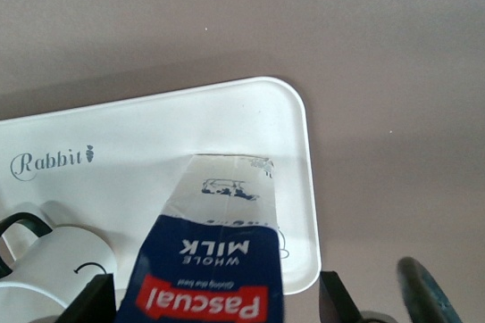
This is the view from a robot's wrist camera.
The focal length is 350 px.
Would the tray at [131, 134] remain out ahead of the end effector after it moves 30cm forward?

No.

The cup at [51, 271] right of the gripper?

No.

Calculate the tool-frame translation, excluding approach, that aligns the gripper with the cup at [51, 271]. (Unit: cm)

Left by 13.9cm / down by 4.9cm.

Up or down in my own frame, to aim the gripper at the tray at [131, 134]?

Up.

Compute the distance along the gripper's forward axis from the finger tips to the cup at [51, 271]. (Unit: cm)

Around 10.8cm.

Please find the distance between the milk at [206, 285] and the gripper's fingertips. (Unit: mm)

Around 17mm.

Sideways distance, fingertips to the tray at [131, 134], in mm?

Left by 81mm.

